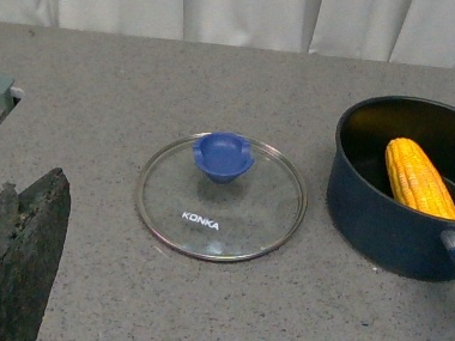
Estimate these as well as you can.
1. The pot at (414, 244), left or right of the fingertips, and how much?
A. 0.146 m left B. 0.146 m right
B
2. What's the along-axis gap between the gripper tips and the pot at (414, 244)?
A. 0.132 m B. 0.193 m C. 0.282 m
B
3. In end-effector terms, how much left/right and up/down until the tool tip points at the corn at (419, 188)?
A. 0.164 m right, then 0.209 m up B. 0.164 m left, then 0.209 m down C. 0.164 m left, then 0.209 m up D. 0.164 m right, then 0.209 m down
D
4. Sideways, where's the lid at (212, 217) compared to the fingertips?
0.018 m left
